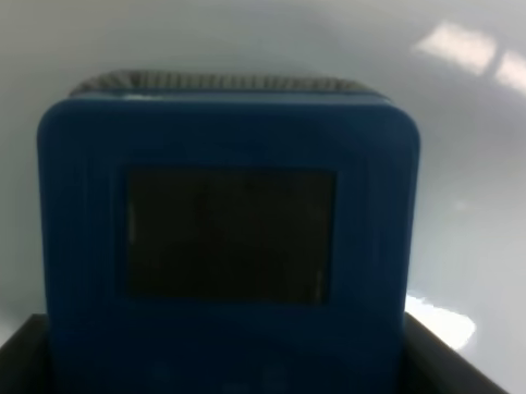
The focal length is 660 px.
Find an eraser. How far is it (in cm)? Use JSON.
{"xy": [225, 222], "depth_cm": 9.5}
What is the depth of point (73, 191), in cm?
9.4
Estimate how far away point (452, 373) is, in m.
0.093
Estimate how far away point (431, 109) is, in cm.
11.9
